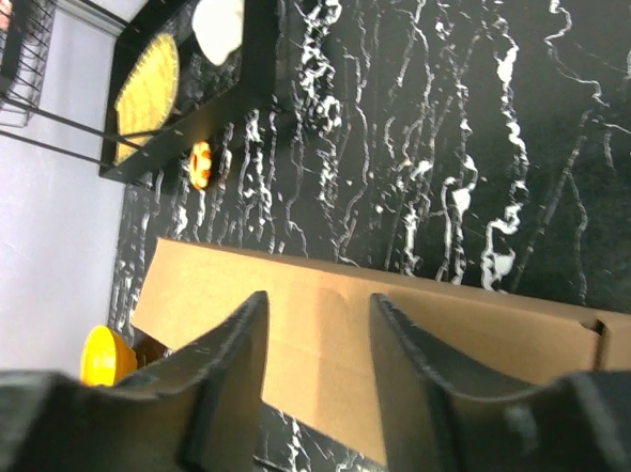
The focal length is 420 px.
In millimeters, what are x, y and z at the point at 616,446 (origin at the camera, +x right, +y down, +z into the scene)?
(22, 15, 29)

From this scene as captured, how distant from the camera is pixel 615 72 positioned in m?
0.274

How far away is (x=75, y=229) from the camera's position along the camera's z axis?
0.767 meters

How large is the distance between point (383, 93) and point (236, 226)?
0.245m

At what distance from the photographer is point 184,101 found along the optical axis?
2.256 ft

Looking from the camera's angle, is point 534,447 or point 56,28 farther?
point 56,28

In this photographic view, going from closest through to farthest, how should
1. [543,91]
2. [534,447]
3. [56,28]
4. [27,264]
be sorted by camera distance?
[534,447]
[543,91]
[27,264]
[56,28]

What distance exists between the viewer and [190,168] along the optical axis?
61.0cm

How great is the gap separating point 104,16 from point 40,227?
1.333 feet

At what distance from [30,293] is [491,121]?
2.476 feet

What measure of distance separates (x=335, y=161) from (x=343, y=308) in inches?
11.54

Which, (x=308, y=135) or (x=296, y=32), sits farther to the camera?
(x=296, y=32)

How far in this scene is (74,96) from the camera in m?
0.784

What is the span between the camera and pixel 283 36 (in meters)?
0.537

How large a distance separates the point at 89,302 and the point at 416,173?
2.212ft

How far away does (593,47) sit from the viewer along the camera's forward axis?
11.26 inches

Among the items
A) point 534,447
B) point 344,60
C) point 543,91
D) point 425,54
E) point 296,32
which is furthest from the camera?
point 296,32

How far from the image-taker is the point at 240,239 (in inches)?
20.80

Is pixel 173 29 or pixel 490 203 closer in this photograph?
pixel 490 203

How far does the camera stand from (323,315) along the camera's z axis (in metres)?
0.170

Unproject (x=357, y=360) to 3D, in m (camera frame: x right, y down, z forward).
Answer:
(0.016, 0.047, 0.156)

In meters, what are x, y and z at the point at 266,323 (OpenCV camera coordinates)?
(-0.016, 0.028, 0.135)

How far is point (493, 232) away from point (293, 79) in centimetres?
31.4
